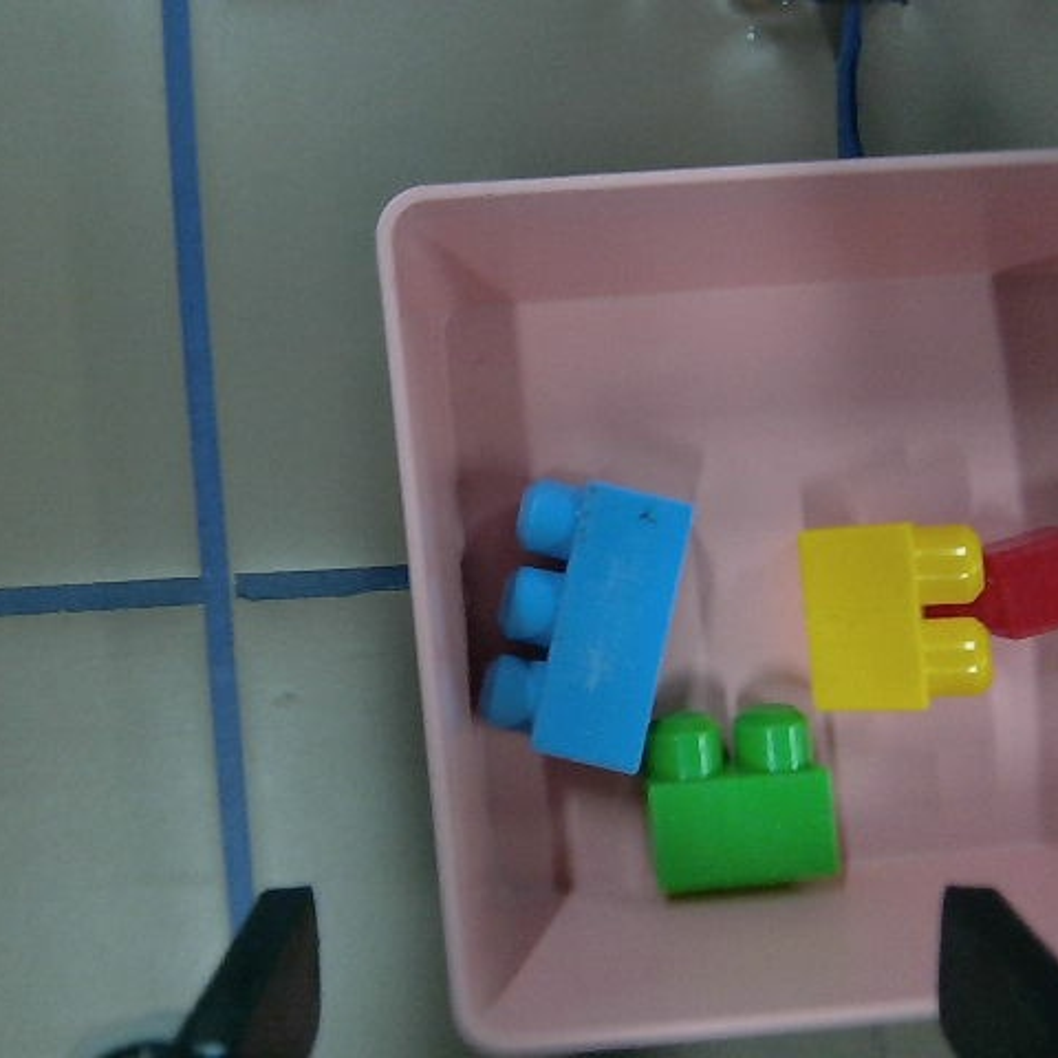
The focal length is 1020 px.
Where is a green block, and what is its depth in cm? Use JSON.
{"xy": [743, 825], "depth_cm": 35.0}
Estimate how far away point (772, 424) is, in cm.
39.3
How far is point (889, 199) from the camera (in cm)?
30.5
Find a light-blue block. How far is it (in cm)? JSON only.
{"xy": [602, 616], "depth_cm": 34.1}
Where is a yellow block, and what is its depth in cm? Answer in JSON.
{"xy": [882, 655], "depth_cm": 34.5}
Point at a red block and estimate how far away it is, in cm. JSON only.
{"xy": [1048, 585], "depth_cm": 35.1}
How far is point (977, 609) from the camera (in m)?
0.354
